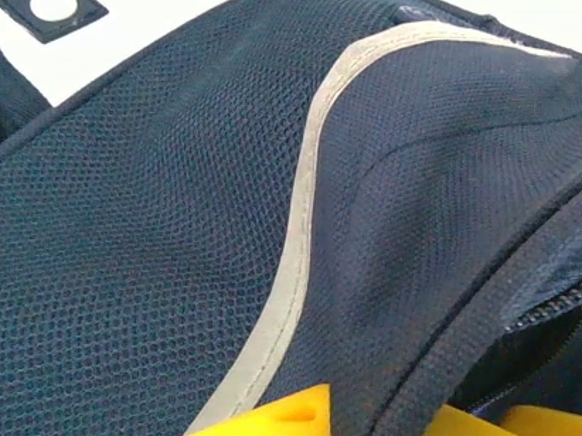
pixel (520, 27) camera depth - 42.1 centimeters
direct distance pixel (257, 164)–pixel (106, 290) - 4.8 centimeters
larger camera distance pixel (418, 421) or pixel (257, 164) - pixel (257, 164)
